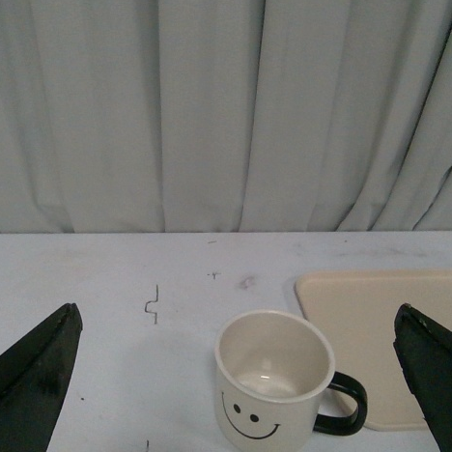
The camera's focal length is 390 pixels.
1. remaining gripper advance to the mug in meters?
The mug: 0.183 metres.
2. If I wanted my jaws lined up with the mug, how far would I slide sideways in meters?
That's 0.071 metres to the right.
